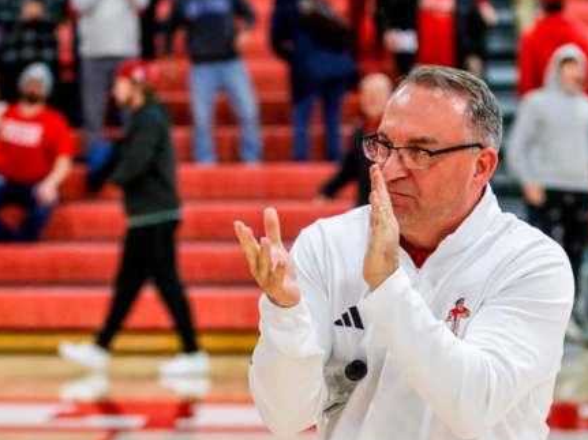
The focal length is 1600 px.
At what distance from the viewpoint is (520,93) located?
459 inches

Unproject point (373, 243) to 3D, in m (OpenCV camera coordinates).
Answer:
(0.12, 0.04, 2.44)

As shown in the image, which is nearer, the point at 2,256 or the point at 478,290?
the point at 478,290

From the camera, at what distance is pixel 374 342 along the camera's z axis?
2620 millimetres

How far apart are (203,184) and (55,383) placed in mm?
3203

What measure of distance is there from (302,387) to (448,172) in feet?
1.43

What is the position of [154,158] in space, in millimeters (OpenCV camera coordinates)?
(-809, -357, 9391)

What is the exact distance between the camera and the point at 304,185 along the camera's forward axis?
12.2m

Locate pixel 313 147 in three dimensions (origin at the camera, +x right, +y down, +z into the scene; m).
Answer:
(0.15, -0.58, 12.91)

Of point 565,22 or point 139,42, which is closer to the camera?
point 565,22

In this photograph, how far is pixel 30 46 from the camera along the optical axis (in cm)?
1247

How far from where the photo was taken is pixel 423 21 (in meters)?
11.6

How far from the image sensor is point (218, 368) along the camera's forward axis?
1007 centimetres

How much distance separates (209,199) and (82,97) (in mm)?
1248

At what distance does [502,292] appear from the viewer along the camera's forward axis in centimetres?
265

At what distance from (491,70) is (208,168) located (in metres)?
2.80

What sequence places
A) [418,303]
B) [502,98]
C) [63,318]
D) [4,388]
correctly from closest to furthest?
[418,303] → [4,388] → [63,318] → [502,98]

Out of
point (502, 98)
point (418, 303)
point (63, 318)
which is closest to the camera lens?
point (418, 303)

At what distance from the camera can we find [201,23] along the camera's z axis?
12051 millimetres

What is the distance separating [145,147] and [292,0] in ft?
10.8

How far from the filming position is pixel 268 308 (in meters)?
2.51

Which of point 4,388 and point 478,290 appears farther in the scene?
point 4,388

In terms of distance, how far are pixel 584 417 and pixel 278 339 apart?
5957 mm
